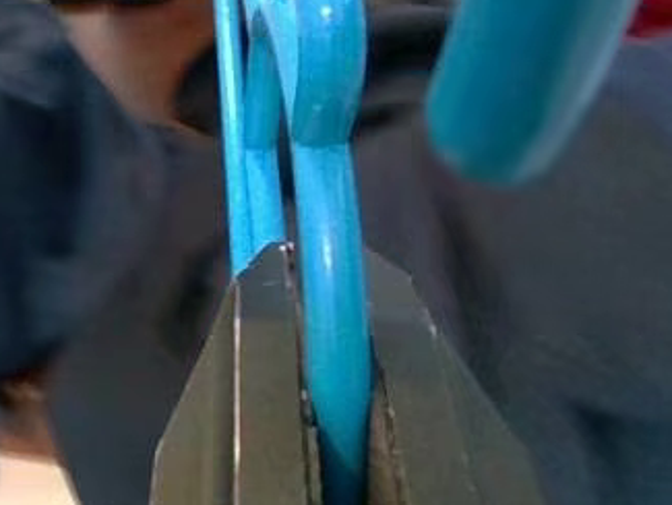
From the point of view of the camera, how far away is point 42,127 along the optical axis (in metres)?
0.41

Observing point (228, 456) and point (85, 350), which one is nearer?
point (228, 456)

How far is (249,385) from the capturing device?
0.247 ft

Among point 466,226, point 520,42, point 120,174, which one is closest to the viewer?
point 520,42

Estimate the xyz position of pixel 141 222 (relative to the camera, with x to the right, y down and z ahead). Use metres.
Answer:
(-0.100, -0.015, 0.423)

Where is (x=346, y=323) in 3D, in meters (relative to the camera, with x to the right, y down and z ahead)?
(0.001, 0.006, 0.078)

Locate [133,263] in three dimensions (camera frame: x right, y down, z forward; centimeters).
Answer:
(-9.6, 0.5, 39.4)

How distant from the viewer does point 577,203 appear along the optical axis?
0.975ft

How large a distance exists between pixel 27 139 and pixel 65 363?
115 millimetres

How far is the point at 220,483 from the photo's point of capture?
6.9cm

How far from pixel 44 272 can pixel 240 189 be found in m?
0.27

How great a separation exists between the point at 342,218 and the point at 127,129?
1.349ft

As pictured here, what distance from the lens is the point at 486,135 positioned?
64 millimetres

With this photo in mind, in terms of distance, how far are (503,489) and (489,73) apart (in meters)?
0.03

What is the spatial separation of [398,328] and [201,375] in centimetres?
2.0

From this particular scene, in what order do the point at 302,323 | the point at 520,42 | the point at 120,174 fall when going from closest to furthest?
1. the point at 520,42
2. the point at 302,323
3. the point at 120,174

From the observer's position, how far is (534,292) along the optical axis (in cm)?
28.2

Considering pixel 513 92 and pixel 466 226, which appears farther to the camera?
pixel 466 226

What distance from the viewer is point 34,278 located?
14.40 inches

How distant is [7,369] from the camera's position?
1.142 feet

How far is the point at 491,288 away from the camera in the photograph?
286 mm

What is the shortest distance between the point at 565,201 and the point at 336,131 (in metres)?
0.23

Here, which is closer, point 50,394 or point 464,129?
point 464,129
